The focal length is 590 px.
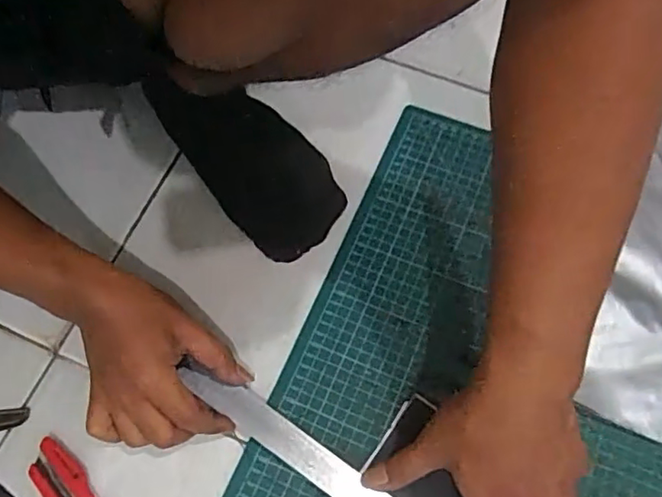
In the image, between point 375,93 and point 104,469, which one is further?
point 375,93

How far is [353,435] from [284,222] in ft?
0.63

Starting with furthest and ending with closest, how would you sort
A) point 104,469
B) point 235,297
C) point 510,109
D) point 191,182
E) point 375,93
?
point 375,93 → point 191,182 → point 235,297 → point 104,469 → point 510,109

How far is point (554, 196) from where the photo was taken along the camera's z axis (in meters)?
0.32

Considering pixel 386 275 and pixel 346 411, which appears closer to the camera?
pixel 346 411

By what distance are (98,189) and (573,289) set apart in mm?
398

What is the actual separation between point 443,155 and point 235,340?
0.851ft

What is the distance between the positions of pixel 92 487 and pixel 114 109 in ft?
1.16

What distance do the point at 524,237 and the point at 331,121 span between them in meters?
0.29

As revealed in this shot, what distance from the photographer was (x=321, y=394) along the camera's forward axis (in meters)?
0.45

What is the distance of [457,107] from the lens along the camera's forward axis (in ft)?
2.06

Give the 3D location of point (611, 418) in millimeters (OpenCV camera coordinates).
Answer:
(212, 133, 468)

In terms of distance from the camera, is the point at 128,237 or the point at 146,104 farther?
the point at 146,104

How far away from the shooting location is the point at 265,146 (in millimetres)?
544

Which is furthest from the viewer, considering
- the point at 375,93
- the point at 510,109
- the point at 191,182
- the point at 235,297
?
the point at 375,93

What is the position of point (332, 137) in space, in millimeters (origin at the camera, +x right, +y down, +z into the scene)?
(-2, -99, 572)

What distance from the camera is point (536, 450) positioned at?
35.0cm

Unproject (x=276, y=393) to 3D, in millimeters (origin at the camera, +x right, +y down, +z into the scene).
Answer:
(-44, 114, 449)

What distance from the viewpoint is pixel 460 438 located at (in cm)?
35.8

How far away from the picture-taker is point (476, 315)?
19.78 inches

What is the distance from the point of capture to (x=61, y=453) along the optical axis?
404 millimetres

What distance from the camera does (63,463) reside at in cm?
39.9

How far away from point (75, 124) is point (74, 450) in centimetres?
30.9
